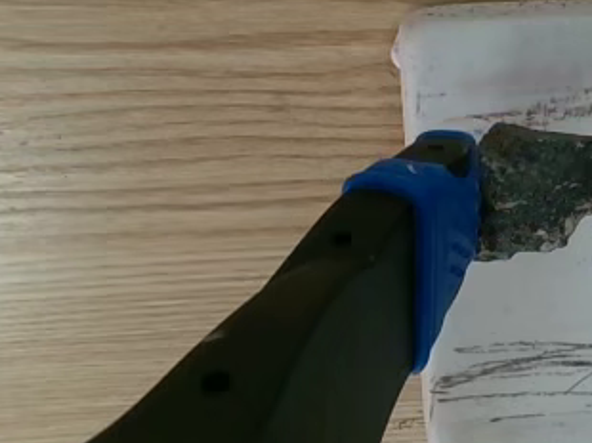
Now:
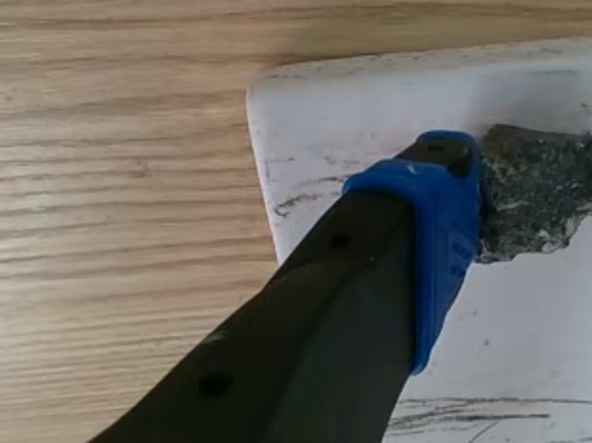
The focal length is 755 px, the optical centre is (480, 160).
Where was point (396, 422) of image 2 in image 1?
[505, 364]
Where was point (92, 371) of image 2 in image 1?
[206, 305]
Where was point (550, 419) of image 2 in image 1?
out of view
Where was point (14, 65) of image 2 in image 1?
out of view
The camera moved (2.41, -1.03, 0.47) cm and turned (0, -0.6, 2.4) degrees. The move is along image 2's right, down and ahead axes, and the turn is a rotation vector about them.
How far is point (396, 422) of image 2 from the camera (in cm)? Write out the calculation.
Match in image 1: (505, 364)
Lens distortion: small
Without the rotation = (505, 364) rotated by (0, 0.6, -2.4) degrees = (521, 363)
Parallax in x = 521 - 396 = 125 px
Pixels from centre = 521 - 480 = 41 px
Depth = (focal length · move right - pixels from centre · move ahead) / parallax = (755 · 2.41 - 41 · 0.47) / 125 = (1819.55 - 19.27) / 125 = 1800.28 / 125 = 14.4 cm
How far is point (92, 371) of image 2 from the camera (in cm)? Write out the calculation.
Match in image 1: (206, 305)
Lens distortion: small
Without the rotation = (206, 305) rotated by (0, 0.6, -2.4) degrees = (221, 316)
Parallax in x = 221 - 92 = 129 px
Pixels from centre = 221 - 480 = -259 px
Depth = (focal length · move right - pixels from centre · move ahead) / parallax = (755 · 2.41 - (-259) · 0.47) / 129 = (1819.55 - (-121.73)) / 129 = 1941.28 / 129 = 15.0 cm
